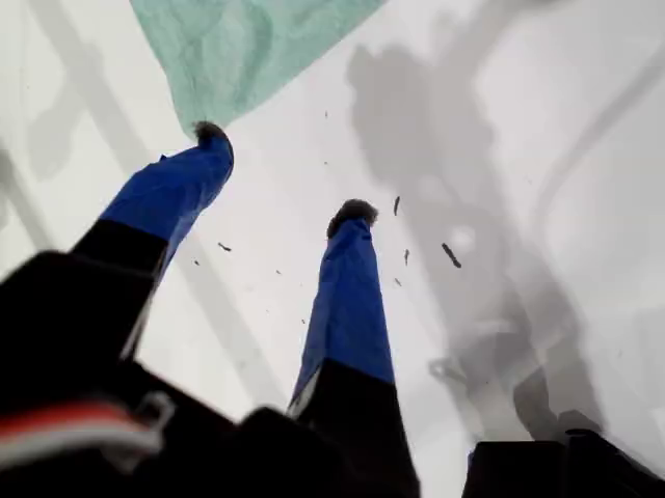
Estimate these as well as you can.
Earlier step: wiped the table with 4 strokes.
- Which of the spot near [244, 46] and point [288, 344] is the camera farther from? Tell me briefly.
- I think point [288, 344].
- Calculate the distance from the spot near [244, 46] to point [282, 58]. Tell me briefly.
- About 2.5 centimetres.
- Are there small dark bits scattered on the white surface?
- Yes, several
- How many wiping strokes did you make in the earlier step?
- 4 strokes
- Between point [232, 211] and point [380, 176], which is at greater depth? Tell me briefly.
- point [232, 211]
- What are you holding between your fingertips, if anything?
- Nothing
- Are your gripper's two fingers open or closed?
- Open
